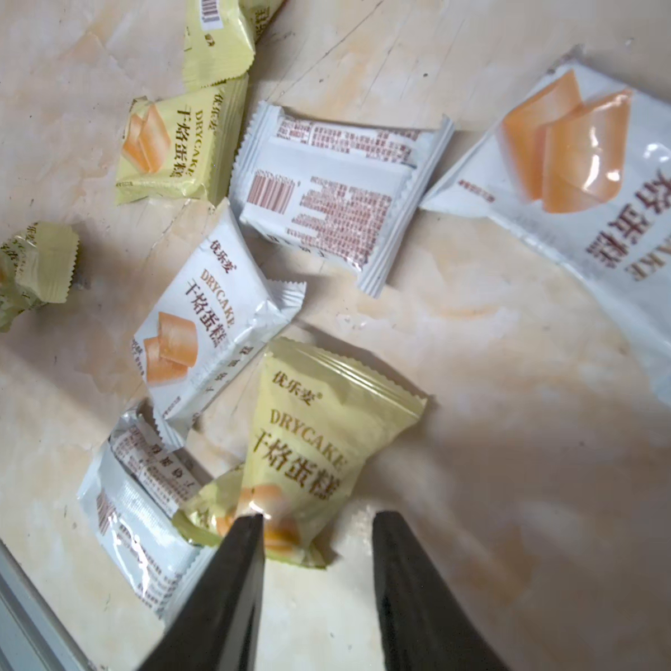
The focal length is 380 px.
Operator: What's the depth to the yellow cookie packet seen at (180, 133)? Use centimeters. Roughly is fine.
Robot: Estimated at 17 centimeters.
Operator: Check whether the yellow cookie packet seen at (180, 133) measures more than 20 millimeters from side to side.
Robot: Yes
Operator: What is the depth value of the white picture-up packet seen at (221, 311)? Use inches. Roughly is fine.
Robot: Roughly 6 inches from the viewpoint.
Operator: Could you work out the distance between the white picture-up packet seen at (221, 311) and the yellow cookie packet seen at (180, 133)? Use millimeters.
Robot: roughly 84 millimeters
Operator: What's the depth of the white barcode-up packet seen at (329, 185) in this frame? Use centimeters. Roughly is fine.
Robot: It's about 13 centimeters away.
